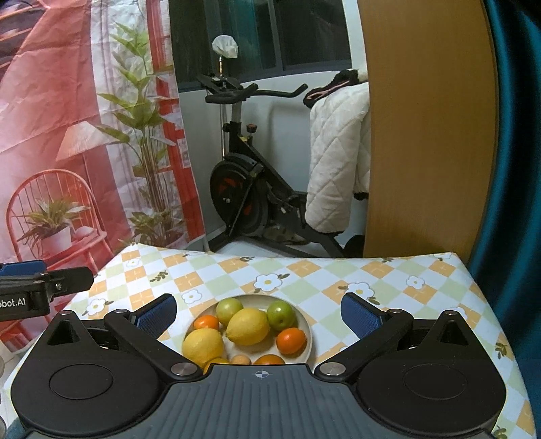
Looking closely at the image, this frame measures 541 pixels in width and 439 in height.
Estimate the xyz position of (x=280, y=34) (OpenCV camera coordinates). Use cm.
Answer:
(12.6, -123.9, 117.9)

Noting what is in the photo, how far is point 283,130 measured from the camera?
139.1 cm

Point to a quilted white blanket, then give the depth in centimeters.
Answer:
[335,152], 73.6 centimeters

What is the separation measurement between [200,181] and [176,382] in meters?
1.660

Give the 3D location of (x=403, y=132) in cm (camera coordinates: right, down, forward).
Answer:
(32.6, -23.7, 47.1)

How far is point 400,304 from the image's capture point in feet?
1.286

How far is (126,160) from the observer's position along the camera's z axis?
0.937 meters

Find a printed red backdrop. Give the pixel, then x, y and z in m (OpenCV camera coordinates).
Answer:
(68, 135), at (-0.737, -0.386, 0.701)

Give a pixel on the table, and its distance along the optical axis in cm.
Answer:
(338, 274), 50.1 cm

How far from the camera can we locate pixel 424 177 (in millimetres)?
485

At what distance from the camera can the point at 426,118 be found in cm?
41.7

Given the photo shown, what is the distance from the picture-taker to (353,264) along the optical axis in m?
0.518

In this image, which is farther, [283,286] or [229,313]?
[283,286]

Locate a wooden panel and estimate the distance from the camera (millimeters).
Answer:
[429, 135], 430 millimeters

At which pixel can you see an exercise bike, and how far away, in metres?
(250, 189), 1.332 metres

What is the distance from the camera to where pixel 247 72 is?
1488 millimetres

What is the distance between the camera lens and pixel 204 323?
379 mm

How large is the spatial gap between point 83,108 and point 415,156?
111.9 centimetres

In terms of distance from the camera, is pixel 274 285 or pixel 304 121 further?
pixel 304 121

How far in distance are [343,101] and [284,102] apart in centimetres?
69.6

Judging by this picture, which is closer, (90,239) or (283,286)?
(283,286)

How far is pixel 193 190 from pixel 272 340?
1.017 metres
